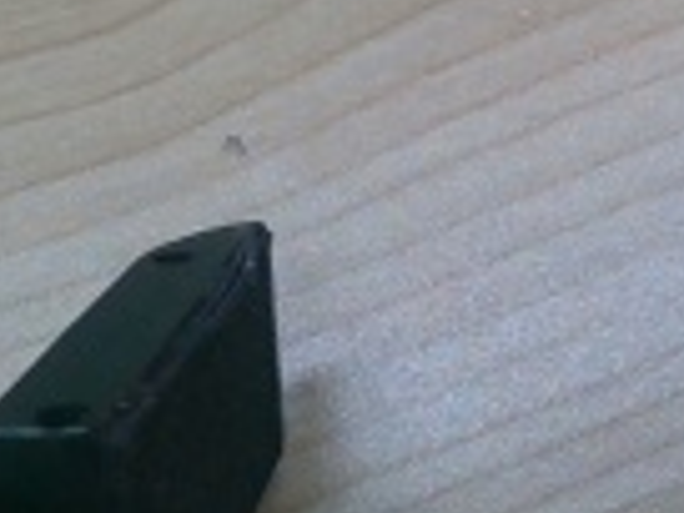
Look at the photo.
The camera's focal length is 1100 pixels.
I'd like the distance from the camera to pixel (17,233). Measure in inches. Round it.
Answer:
5 inches
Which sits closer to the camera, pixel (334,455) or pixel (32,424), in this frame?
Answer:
pixel (32,424)
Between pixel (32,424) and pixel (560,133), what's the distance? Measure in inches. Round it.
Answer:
3 inches
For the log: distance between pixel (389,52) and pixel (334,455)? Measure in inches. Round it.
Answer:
2 inches
